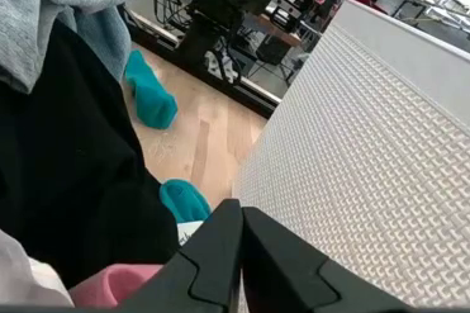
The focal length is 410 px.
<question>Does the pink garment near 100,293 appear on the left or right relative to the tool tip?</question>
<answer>left</answer>
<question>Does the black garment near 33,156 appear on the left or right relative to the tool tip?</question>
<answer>left</answer>
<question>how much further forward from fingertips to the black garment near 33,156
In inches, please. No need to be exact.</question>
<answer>roughly 3 inches</answer>
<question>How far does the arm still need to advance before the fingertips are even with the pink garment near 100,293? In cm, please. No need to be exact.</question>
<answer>roughly 4 centimetres</answer>
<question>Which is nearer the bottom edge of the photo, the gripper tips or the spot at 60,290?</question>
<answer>the spot at 60,290</answer>
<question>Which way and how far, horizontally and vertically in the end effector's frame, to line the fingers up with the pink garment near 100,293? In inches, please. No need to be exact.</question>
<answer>2 inches to the left, 2 inches down</answer>
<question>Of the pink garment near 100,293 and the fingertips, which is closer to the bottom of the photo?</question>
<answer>the pink garment near 100,293</answer>
